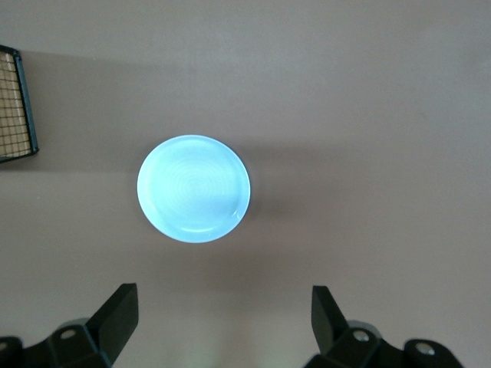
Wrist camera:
how far till the fingertips are even with the plate at x=193, y=187
=> 13.6 inches.
how to center the jaws on the plate at x=193, y=187? left or right, up or down, how much
=> Left: 3.0 inches, then up: 0.6 inches.
